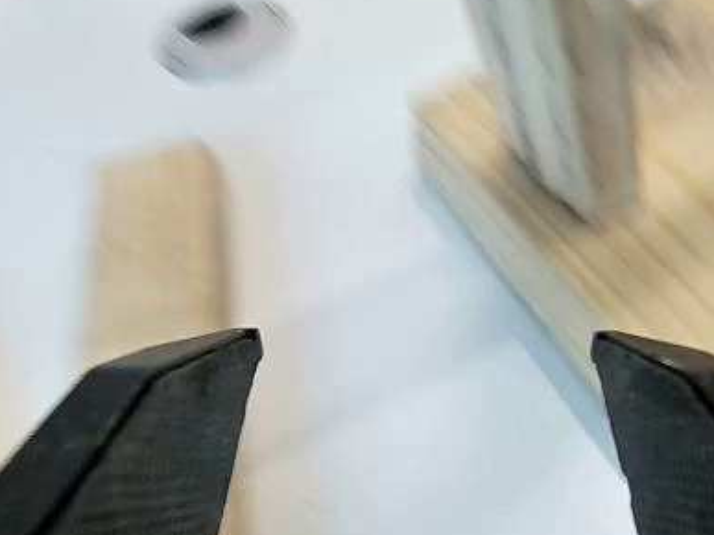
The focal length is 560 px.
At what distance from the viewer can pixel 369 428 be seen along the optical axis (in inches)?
5.60

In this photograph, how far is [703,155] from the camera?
0.468ft

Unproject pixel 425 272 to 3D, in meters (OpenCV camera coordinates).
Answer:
(0.021, 0.002, 0.168)

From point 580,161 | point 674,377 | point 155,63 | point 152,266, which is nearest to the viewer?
point 674,377

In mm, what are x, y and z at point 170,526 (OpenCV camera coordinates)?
(-23, 33, 71)

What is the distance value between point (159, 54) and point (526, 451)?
233 mm

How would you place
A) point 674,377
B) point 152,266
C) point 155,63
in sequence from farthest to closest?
point 155,63 > point 152,266 > point 674,377

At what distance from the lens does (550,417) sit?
135 millimetres

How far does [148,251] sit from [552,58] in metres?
0.120

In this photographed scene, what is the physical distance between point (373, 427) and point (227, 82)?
168 mm

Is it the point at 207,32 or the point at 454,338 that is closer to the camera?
the point at 454,338

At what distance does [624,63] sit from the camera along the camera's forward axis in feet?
0.364

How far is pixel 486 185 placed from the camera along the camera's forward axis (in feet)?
0.497

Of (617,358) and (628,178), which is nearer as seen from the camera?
(617,358)

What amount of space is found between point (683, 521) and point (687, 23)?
16.9 centimetres

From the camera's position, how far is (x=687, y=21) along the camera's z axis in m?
0.174

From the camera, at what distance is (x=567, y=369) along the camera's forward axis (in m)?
0.142

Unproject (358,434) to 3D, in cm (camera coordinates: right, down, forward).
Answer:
(0.1, 4.3, 14.2)

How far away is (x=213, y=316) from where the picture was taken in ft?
0.503

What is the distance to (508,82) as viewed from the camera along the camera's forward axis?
0.129 m

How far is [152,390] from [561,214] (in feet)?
0.357
